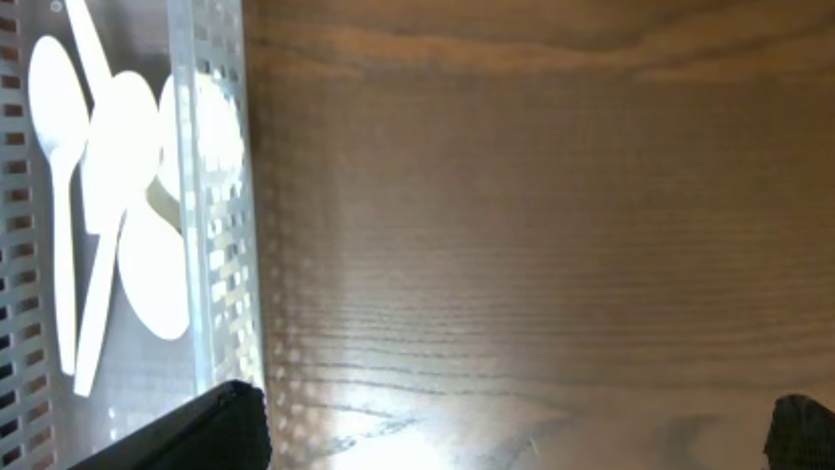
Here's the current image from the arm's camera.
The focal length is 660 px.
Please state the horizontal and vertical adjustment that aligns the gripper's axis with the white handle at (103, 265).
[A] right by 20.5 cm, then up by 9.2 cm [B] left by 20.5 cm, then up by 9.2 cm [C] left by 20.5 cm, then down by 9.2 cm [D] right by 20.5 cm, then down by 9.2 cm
C

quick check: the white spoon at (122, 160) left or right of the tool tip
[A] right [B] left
B

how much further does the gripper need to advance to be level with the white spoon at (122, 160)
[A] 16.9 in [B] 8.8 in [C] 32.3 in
B

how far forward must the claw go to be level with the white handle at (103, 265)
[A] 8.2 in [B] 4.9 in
A

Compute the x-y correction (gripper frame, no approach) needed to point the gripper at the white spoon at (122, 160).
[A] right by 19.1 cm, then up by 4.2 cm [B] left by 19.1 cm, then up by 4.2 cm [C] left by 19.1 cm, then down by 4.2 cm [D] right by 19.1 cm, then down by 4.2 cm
C

